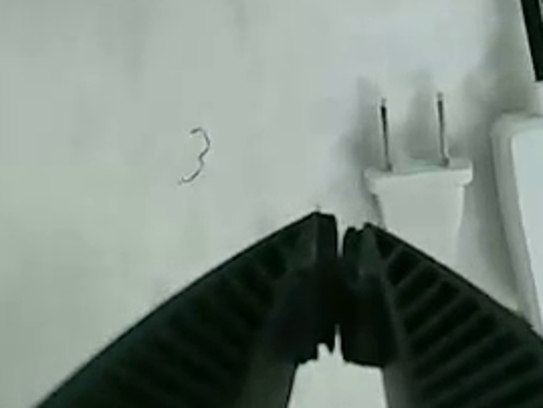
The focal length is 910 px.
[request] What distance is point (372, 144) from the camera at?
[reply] 8 in
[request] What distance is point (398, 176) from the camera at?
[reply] 8 in
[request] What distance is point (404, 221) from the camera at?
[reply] 8 in
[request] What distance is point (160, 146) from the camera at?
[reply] 8 in
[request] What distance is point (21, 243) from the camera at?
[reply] 9 in
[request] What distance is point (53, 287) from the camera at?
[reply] 9 in
